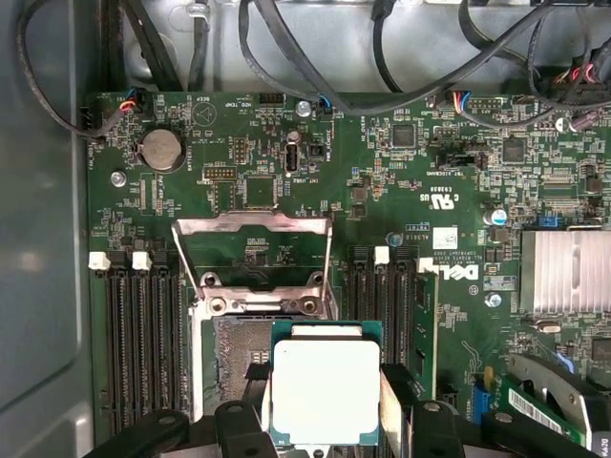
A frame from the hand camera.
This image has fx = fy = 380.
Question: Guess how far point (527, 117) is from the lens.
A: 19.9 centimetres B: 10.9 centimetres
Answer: A

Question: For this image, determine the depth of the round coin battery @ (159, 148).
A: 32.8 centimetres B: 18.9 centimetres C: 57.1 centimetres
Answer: B

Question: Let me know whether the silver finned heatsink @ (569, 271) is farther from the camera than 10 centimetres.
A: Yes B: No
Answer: A

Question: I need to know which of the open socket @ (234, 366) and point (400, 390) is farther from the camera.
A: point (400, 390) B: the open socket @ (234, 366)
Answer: B

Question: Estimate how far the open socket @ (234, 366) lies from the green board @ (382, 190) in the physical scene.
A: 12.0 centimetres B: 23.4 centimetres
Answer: A

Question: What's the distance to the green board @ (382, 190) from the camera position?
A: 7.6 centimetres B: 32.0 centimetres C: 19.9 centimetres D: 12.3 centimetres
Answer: C

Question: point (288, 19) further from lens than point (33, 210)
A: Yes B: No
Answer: A

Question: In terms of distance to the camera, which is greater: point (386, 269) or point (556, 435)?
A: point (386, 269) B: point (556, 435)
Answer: A

